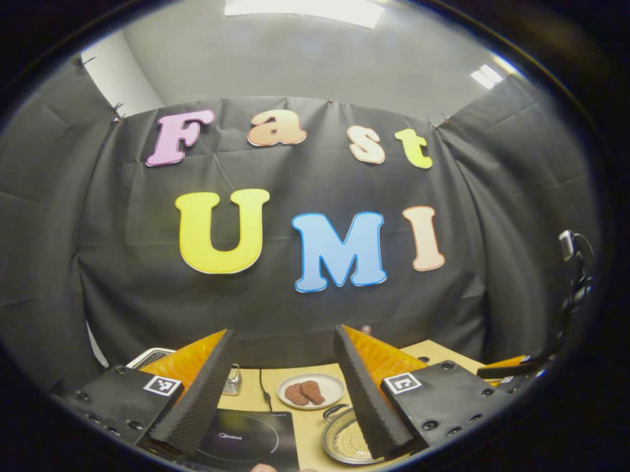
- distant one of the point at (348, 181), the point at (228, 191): The point at (348, 181)
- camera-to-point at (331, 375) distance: 23.3in
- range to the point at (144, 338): 20.6in
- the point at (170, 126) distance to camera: 26.3in
